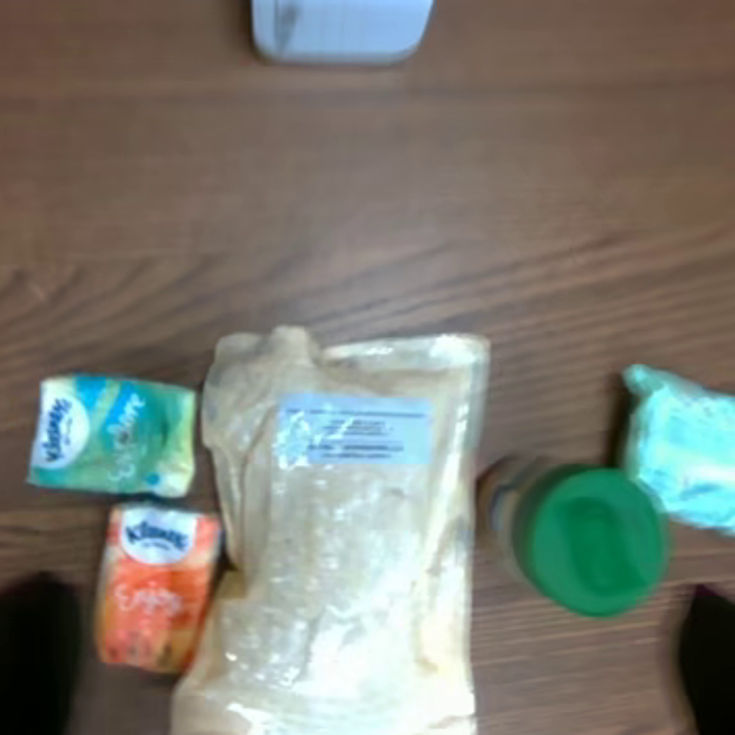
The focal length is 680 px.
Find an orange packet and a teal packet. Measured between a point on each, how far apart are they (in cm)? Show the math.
Orange packet: at (160, 547), depth ≈ 32.3 cm
Teal packet: at (713, 448), depth ≈ 37.0 cm
Difference across the image ≈ 29.3 cm
Depth difference = 37.0 - 32.3 = 4.7 cm
Straight-line distance = sqrt(difference across the image^2 + depth difference^2) = sqrt(29.3^2 + 4.7^2) = 29.7 cm
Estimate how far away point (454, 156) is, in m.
0.379
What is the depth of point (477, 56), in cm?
38.4
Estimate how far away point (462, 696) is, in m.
0.355
